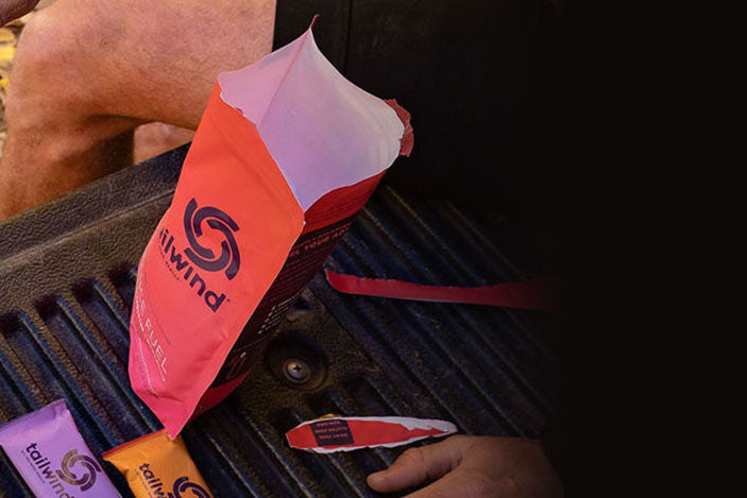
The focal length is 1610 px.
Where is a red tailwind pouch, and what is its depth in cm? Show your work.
Pixel: (252, 222)
Edge pixels: (148, 405), (336, 69)
Apparent span = √((336 − 148)² + (405 − 69)²) = 385 px
Physical span ≈ 20.1 cm
Depth = focal length × physical span ÷ apparent span = 1610 × 20.1 ÷ 385 = 84.1 cm
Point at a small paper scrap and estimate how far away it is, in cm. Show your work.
Pixel: (364, 432)
Edge pixels: (284, 438), (456, 426)
Apparent span = √((456 − 284)² + (438 − 426)²) = 172 px
Physical span ≈ 11.0 cm
Depth = focal length × physical span ÷ apparent span = 1610 × 11.0 ÷ 172 = 103.0 cm
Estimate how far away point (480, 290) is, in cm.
112.1
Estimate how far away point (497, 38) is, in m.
0.982
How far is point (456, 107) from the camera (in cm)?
102.6
